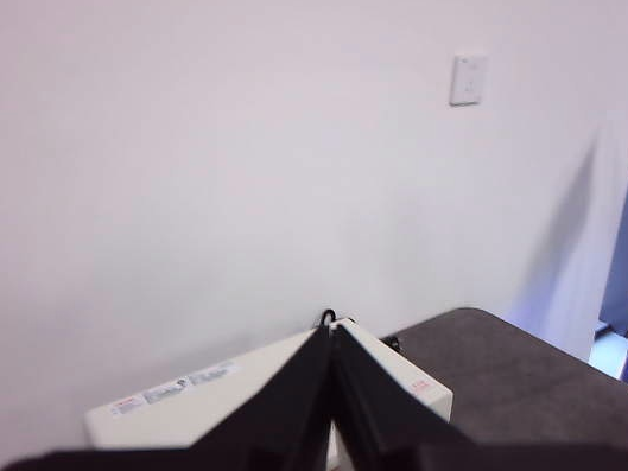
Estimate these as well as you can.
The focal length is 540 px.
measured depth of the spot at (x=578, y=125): 132.8 centimetres.
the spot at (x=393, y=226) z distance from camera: 105.1 centimetres.
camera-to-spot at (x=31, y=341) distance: 72.4 centimetres.
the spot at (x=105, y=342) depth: 78.3 centimetres.
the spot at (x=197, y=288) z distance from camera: 84.2 centimetres.
